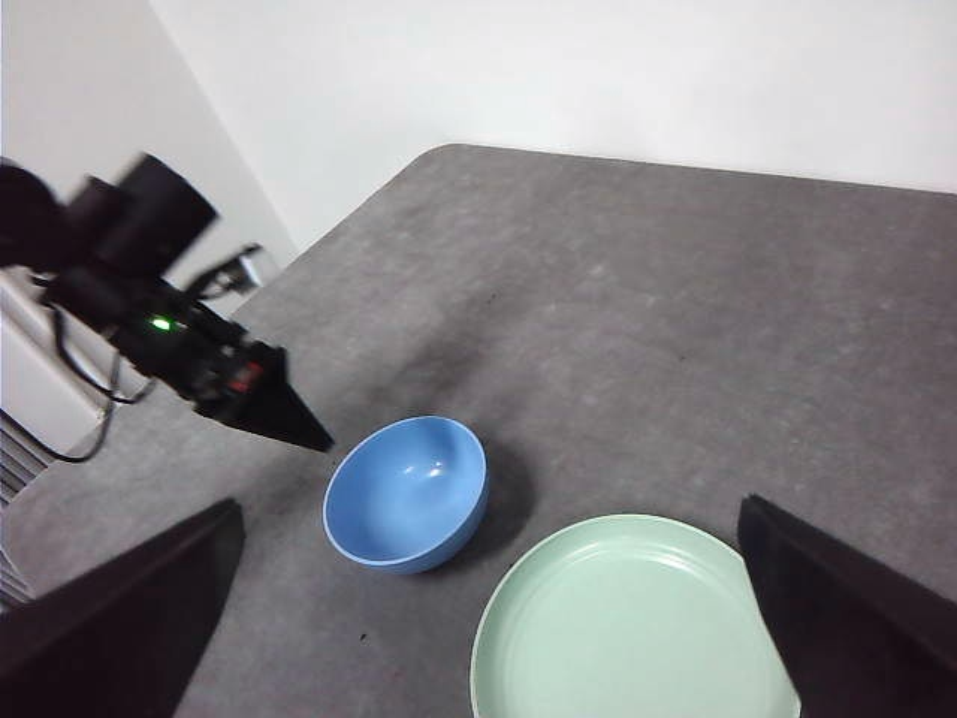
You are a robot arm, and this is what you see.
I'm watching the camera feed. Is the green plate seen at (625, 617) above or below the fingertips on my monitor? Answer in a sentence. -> The green plate seen at (625, 617) appears below the fingertips in the 2D image.
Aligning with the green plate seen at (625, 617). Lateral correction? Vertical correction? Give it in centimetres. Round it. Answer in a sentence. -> Move 9 cm to the right and 25 cm down to align with the green plate.
